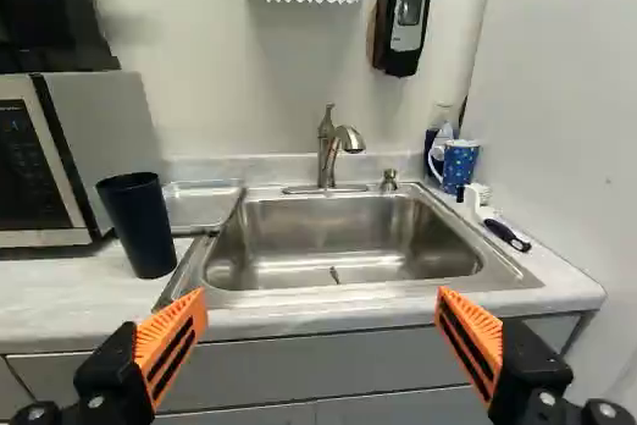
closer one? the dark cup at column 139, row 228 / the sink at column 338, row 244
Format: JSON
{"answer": "dark cup"}
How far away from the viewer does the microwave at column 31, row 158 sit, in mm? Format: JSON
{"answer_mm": 477}
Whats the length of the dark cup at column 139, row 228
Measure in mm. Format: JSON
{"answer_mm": 187}
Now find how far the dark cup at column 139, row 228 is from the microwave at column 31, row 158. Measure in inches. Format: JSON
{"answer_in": 8.7}
